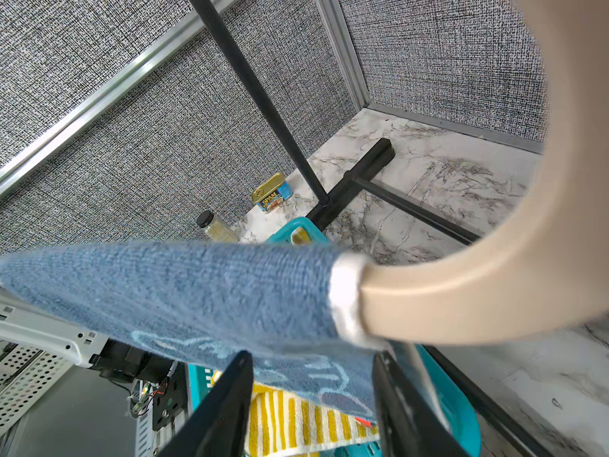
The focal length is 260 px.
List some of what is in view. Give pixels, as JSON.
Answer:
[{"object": "hanger", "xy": [470, 304]}, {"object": "blue towel", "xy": [345, 296]}]

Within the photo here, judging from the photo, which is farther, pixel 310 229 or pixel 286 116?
pixel 286 116

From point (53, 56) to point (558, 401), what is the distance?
90.1cm

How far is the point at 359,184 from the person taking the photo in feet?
1.747

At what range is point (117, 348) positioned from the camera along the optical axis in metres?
0.456

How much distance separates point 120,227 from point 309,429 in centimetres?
66.1

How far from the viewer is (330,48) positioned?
0.704m

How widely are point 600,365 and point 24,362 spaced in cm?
127.4

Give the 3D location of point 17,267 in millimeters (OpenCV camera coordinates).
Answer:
(-175, 22, 162)

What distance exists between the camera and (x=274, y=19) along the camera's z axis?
61.8 cm

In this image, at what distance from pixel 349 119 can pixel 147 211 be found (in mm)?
655

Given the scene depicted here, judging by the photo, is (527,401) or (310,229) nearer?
(527,401)

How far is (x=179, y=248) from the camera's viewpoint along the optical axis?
0.328ft

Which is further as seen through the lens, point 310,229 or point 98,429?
point 98,429

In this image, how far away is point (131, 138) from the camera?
610 millimetres

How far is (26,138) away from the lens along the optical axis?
0.533 meters

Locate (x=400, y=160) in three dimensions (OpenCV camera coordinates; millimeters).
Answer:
(214, -143, 557)

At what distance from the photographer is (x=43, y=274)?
0.488 feet
